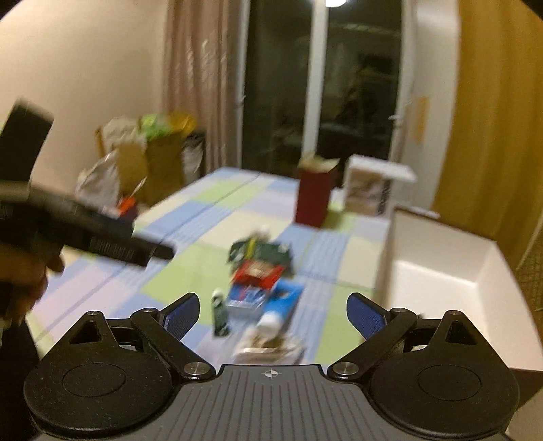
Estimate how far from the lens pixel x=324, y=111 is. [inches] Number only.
65.9
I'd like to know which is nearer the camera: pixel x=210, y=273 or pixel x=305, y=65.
pixel x=210, y=273
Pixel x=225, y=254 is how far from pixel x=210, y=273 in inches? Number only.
2.5
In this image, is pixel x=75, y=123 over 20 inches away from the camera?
yes
